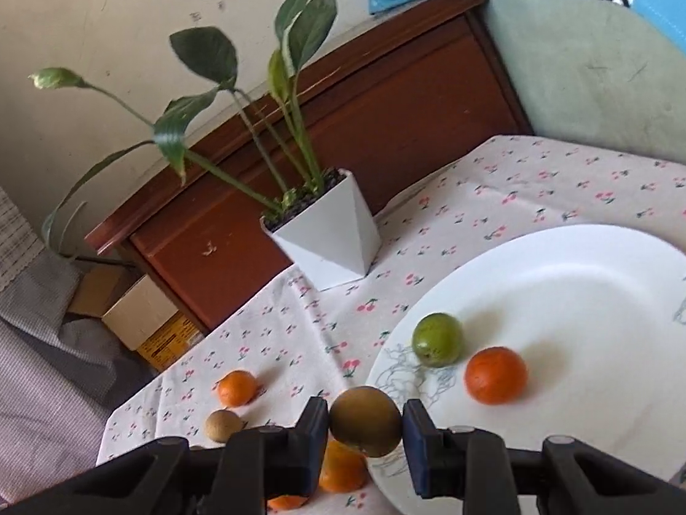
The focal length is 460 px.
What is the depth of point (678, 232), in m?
0.232
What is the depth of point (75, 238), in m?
0.784
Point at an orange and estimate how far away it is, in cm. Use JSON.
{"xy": [496, 375], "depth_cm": 21.2}
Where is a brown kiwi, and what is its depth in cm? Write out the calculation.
Pixel: (366, 421)
Edge pixels: (352, 447), (383, 392)
Size in the image = √((383 − 352)² + (447 − 392)²) = 63 px
Real size ≈ 1.9 cm
Distance = focal length × real size / size in the image = 460 × 1.9 / 63 = 13.9 cm
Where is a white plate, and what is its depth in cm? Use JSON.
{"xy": [615, 282], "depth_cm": 23.4}
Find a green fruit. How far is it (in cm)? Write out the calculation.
Pixel: (437, 340)
Edge pixels: (432, 313), (442, 367)
Size in the image = √((442 − 432)² + (367 − 313)²) = 55 px
Real size ≈ 3.1 cm
Distance = focal length × real size / size in the image = 460 × 3.1 / 55 = 25.9 cm
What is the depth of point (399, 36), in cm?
40.2
